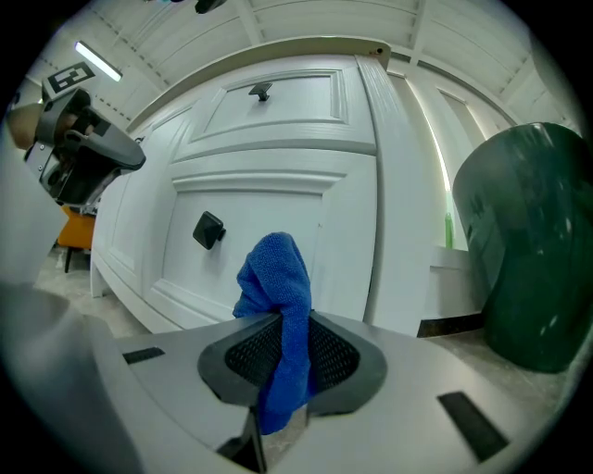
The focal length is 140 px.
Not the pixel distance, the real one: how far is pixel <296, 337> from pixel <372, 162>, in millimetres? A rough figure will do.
169 mm
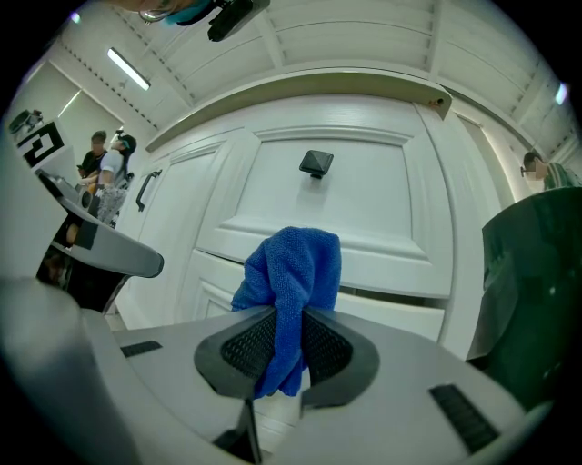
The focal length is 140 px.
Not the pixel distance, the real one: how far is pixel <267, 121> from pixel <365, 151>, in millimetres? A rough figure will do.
164 mm
